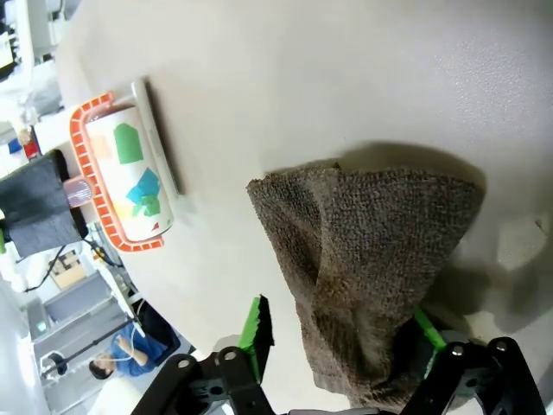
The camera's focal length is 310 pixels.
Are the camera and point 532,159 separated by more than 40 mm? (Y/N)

Y

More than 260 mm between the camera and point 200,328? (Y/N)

Y

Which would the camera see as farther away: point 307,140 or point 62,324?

point 62,324

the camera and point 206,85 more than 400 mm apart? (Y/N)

N

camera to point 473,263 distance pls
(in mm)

104 mm

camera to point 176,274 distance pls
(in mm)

383 mm

